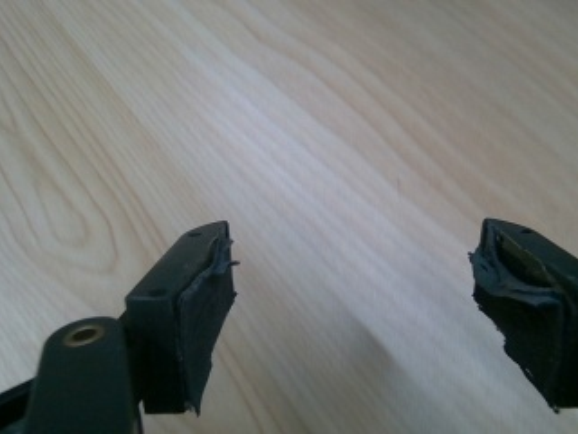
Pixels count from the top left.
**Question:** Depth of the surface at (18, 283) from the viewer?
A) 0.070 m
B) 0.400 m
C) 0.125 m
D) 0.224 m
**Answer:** C

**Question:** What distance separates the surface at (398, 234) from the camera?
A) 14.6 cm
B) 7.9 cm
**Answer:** A

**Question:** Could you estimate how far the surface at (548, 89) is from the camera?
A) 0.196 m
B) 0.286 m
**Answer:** A

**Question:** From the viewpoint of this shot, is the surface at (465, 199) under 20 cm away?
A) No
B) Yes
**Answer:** B

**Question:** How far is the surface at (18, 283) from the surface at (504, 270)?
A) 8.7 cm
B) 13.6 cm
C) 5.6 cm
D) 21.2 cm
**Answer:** B

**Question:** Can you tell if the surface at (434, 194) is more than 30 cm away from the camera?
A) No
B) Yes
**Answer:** A

